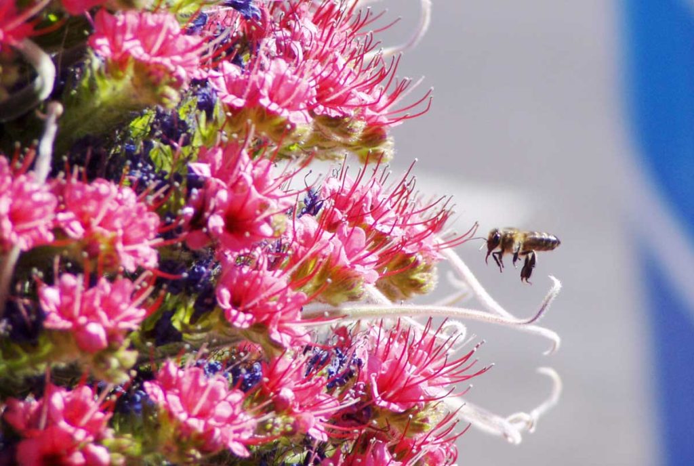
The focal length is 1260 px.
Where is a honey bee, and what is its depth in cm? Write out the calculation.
Position in the image: (519, 246)
Opposite edges: (486, 246), (558, 246)
Size in pixels = 558 - 486 = 72 px
True size: about 1.4 cm
Depth = focal length * true size / size in pixels = 1260 * 1.4 / 72 = 24.5 cm
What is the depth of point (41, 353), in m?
0.156
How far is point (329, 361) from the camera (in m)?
0.188
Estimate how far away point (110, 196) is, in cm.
15.6
